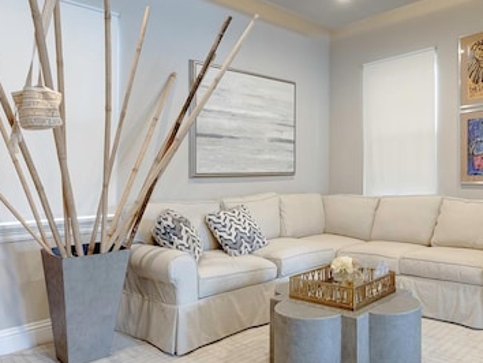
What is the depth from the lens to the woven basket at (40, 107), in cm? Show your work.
Edges: (12, 99), (62, 99)
Real size across the view ~ 22.8 cm
Size in pixels = 62 - 12 = 50 px
Focal length ~ 430 px
Depth = focal length * real size / size in pixels = 430 * 22.8 / 50 = 196.1 cm
